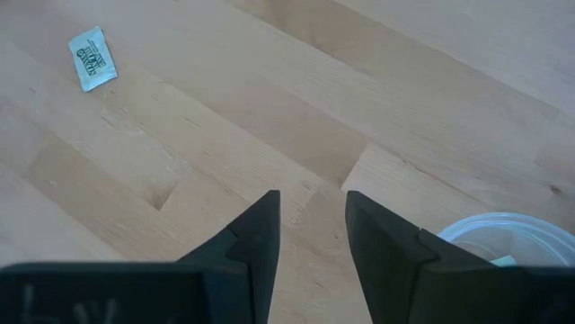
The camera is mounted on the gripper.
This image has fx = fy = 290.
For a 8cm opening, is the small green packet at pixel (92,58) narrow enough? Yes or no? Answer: Yes.
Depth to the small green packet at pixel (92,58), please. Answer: Looks like 27.6cm.
